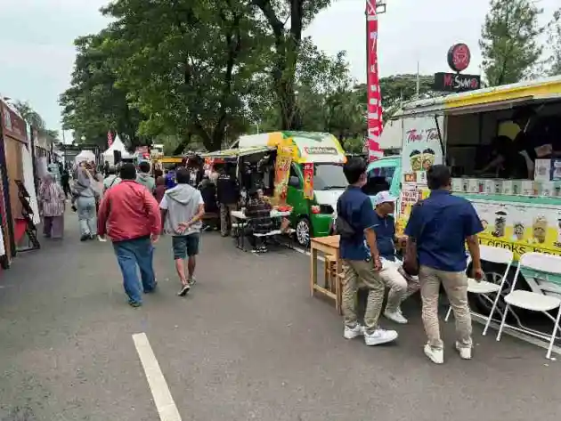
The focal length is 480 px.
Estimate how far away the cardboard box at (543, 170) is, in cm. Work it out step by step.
Endpoints: (542, 158), (542, 181)
Real span ~ 23.2 cm
Apparent span = 181 - 158 = 23 px
Distance from the camera = focal length * real span / apparent span = 480 * 23.2 / 23 = 484.2 cm
